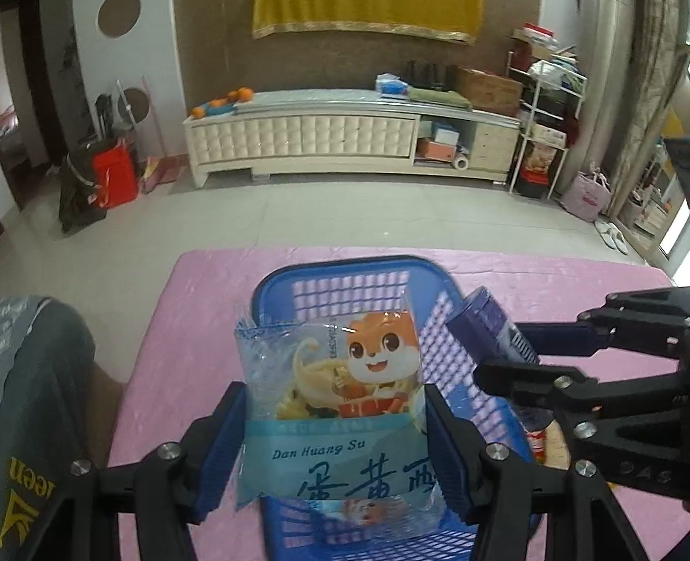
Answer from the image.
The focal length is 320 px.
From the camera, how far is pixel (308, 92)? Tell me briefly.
141.8 centimeters.
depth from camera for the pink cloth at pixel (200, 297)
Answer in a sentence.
That's 41.5 centimeters.
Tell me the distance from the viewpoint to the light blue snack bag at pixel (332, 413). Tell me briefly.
9.9 centimeters or so.
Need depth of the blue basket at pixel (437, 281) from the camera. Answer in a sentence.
The depth is 28.7 centimeters.
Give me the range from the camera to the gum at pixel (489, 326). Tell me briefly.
About 13.9 centimeters.
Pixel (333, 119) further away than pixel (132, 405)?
Yes
